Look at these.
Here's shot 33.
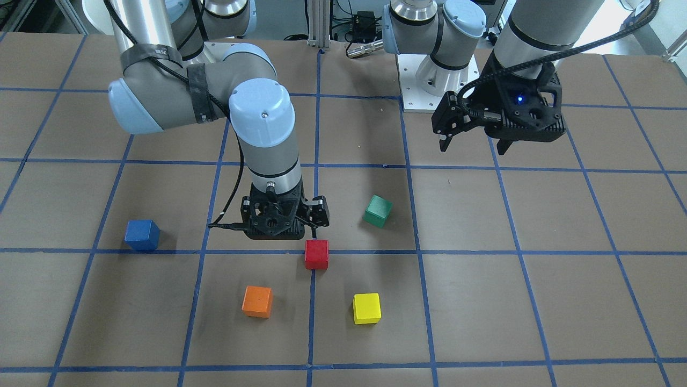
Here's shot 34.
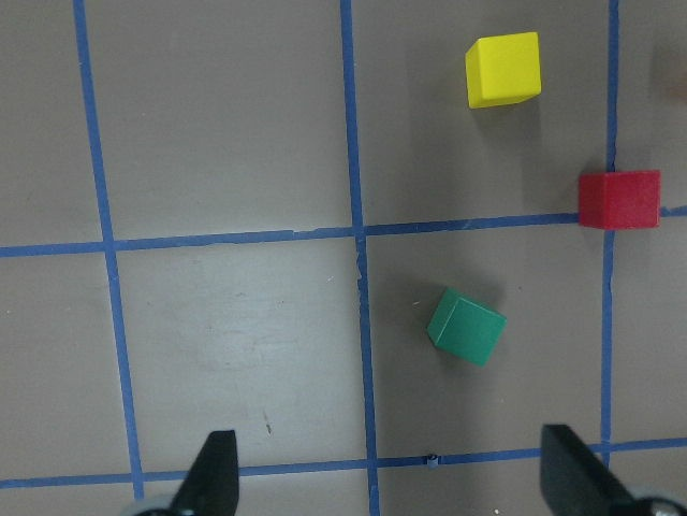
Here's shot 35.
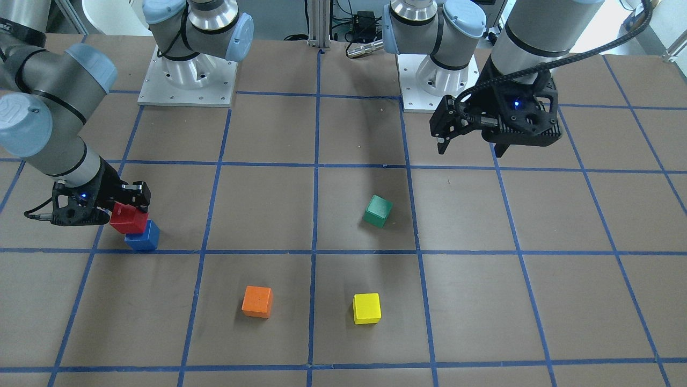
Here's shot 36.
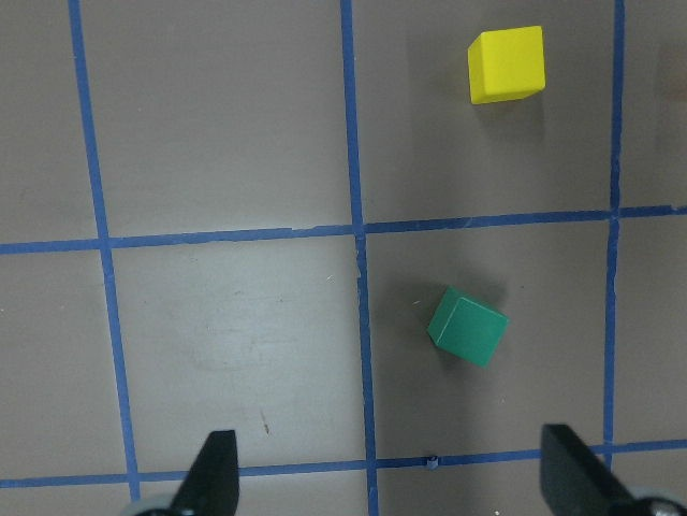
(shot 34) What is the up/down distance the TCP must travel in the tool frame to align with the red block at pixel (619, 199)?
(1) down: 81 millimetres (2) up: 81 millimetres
2
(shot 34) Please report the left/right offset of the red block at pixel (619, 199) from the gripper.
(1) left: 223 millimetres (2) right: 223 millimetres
2
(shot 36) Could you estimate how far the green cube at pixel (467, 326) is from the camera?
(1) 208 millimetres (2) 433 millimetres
2
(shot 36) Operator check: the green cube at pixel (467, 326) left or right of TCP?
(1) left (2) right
2
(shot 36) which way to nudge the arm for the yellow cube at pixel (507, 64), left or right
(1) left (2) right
2
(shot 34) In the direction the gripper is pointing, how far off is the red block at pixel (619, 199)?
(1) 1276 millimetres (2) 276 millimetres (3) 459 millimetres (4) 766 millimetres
2
